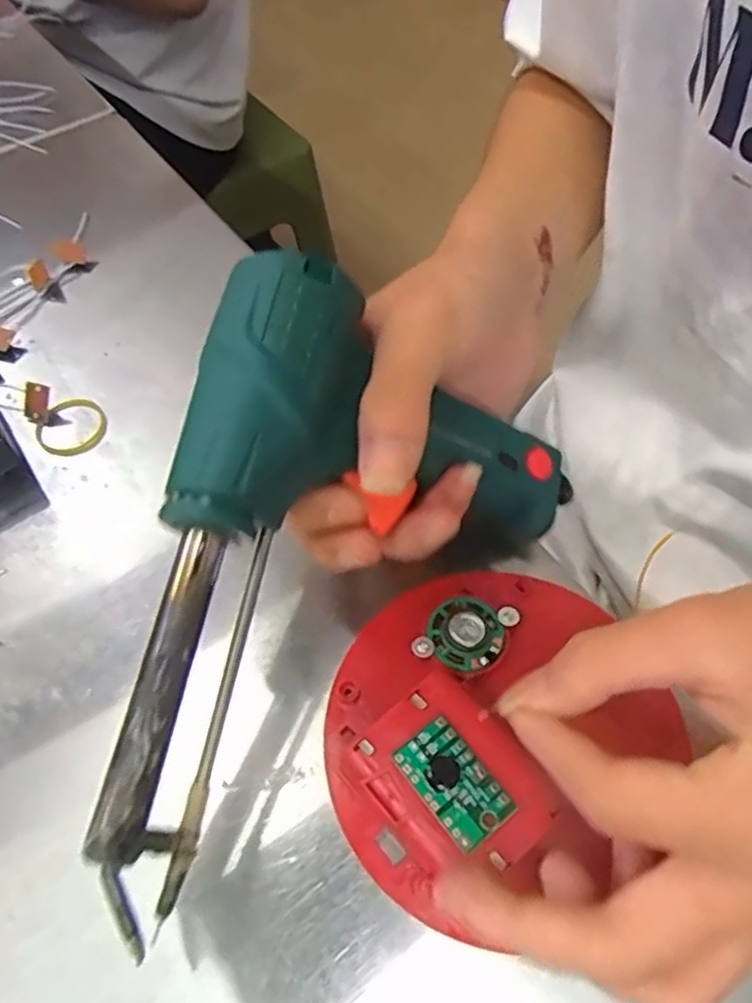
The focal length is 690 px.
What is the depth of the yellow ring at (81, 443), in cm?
31.6
